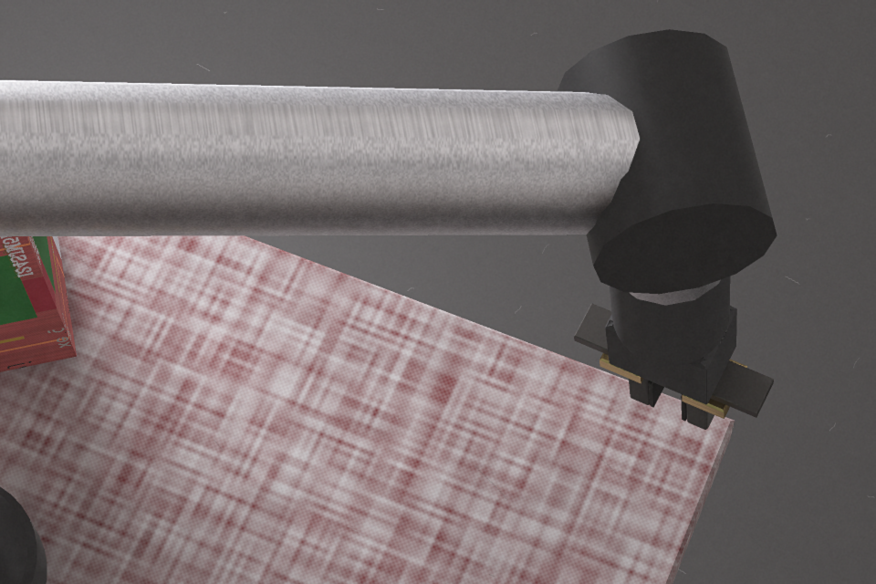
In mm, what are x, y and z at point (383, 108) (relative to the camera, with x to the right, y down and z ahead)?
(-19, -65, 757)

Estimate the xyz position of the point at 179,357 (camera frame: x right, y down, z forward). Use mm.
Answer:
(-138, 35, 1138)

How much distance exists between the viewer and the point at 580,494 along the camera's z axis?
3.604 ft

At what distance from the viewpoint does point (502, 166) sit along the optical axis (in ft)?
2.510

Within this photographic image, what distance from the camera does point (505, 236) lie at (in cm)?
196.9

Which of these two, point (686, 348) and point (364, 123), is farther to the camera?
point (686, 348)

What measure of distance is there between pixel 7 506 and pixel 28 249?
0.441ft

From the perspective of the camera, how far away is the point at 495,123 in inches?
30.23

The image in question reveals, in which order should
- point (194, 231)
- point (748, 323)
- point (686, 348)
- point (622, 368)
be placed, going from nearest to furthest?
point (194, 231) → point (686, 348) → point (622, 368) → point (748, 323)

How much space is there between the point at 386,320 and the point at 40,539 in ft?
0.705

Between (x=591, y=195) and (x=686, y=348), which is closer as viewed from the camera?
(x=591, y=195)

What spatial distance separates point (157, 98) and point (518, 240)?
4.086 feet

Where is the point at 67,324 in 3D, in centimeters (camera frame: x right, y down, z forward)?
(-19.6, 1.7, 112.7)

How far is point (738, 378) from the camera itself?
0.972 m

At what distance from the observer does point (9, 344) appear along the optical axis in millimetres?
1110

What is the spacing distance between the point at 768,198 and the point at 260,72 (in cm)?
50.0

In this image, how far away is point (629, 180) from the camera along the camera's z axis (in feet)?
2.558

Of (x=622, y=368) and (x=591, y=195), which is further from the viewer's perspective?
(x=622, y=368)

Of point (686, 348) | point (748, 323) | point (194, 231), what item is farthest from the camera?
point (748, 323)

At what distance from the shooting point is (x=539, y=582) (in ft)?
3.537

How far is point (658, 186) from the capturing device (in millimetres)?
773

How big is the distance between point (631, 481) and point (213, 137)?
437 mm

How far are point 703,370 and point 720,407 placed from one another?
0.048 meters
